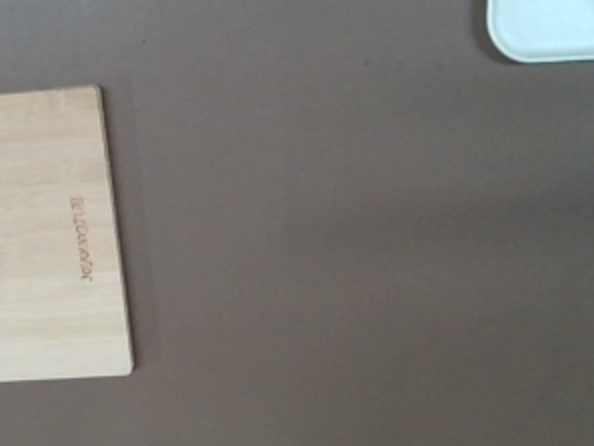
distance the surface at [471, 163] and the surface at [277, 165] Answer: Estimated: 5.8 in.
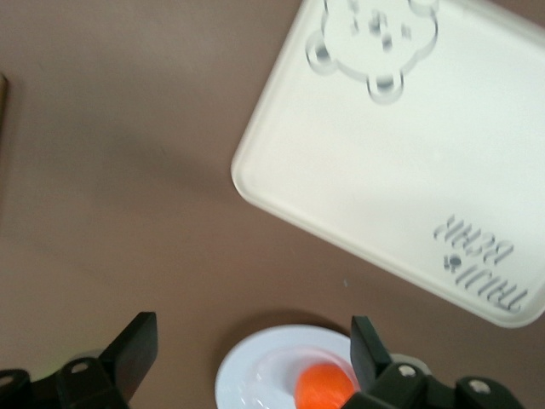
distance the surface at [408, 377] and the surface at [262, 270] Answer: Estimated: 12.1 in.
